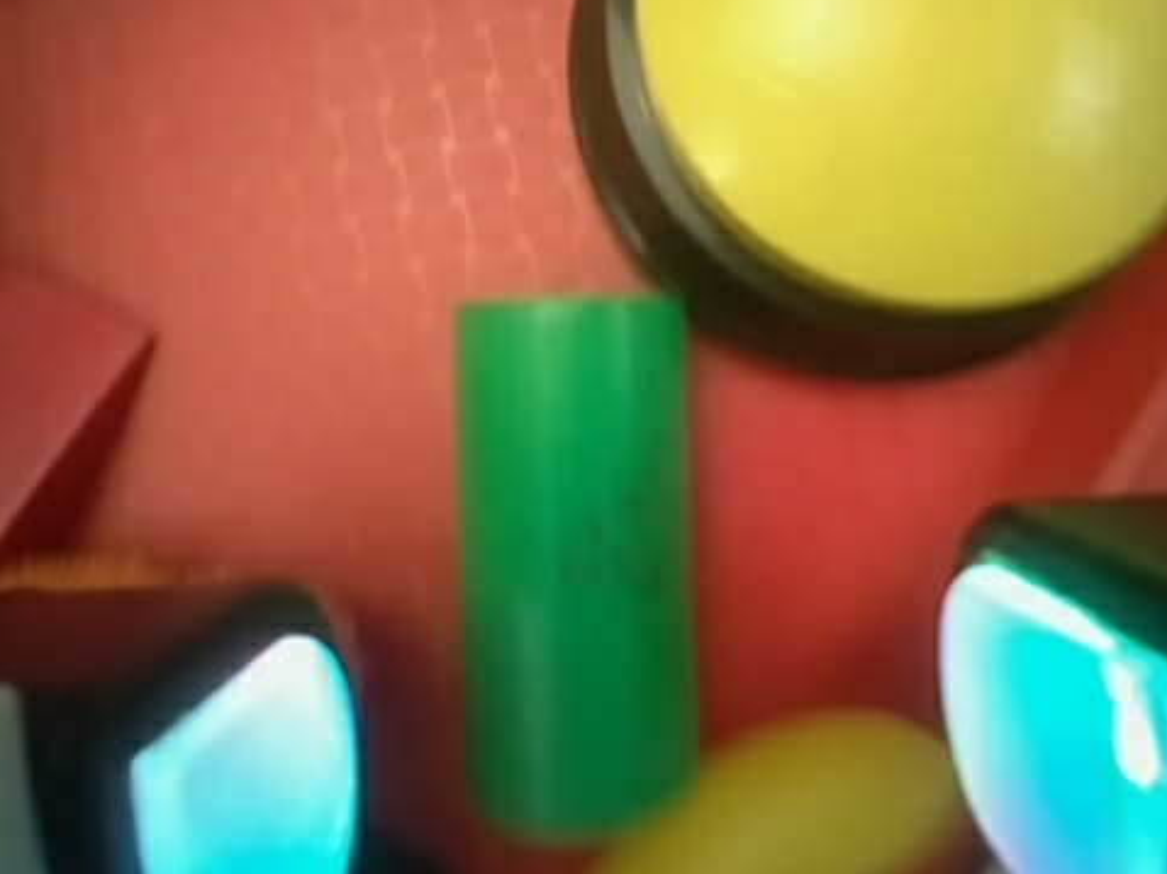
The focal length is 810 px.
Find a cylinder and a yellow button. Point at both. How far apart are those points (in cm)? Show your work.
Cylinder: pixel (571, 385), depth ≈ 9.2 cm
Yellow button: pixel (934, 20), depth ≈ 8.3 cm
Offset across the image ≈ 5.5 cm
Depth offset = 9.2 − 8.3 = 0.9 cm
Distance = √(offset across the image² + depth offset²) = √(5.5² + 0.9²) = 5.6 cm
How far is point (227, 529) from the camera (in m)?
0.114
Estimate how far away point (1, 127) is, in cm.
11.8
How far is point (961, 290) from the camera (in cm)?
8.6
